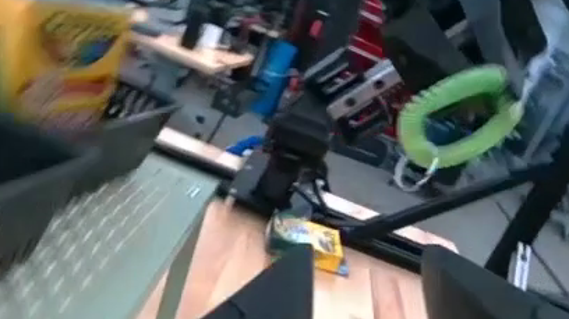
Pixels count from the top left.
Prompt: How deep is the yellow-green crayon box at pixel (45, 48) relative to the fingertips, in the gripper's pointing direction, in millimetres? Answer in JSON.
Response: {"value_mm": 123}

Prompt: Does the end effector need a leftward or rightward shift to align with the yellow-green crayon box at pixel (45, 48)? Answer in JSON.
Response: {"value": "left"}

